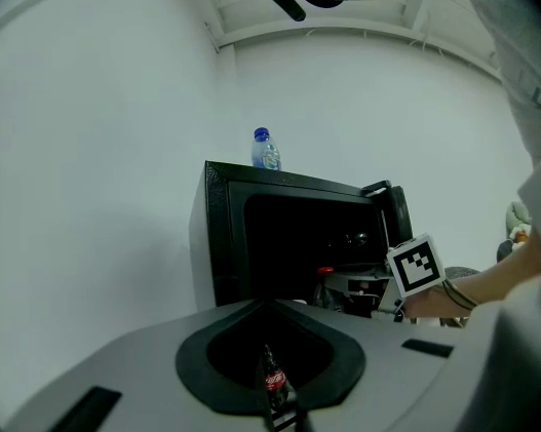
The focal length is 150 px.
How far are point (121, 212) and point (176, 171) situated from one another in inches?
9.80

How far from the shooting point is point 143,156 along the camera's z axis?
1.051ft

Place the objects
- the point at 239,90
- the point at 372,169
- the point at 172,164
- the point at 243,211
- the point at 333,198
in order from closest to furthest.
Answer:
the point at 243,211
the point at 333,198
the point at 172,164
the point at 372,169
the point at 239,90

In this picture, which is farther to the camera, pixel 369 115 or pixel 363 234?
pixel 369 115

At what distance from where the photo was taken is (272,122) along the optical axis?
83.6 cm

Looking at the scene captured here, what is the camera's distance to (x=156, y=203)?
1.178 feet

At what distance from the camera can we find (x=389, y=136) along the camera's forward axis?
2.466 ft

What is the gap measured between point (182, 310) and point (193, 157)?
56.0 centimetres

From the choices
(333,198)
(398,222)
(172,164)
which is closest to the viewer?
(333,198)

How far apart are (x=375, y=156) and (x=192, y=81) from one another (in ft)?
3.401

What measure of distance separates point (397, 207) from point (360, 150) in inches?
24.45

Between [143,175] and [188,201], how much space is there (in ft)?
0.639

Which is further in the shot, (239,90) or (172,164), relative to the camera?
(239,90)

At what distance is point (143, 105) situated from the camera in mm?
308

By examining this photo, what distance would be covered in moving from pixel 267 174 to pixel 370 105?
3.678ft

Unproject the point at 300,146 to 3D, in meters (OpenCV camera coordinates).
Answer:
(0.164, -0.379, 0.799)

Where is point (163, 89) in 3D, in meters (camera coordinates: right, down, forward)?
(-0.371, -0.456, 0.389)

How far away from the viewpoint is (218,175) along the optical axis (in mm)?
138

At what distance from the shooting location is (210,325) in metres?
0.066

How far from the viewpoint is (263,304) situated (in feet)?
0.316

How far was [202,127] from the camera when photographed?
66.6 centimetres

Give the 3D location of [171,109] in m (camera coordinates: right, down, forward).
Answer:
(-0.354, -0.396, 0.439)

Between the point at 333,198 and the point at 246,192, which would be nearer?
the point at 246,192
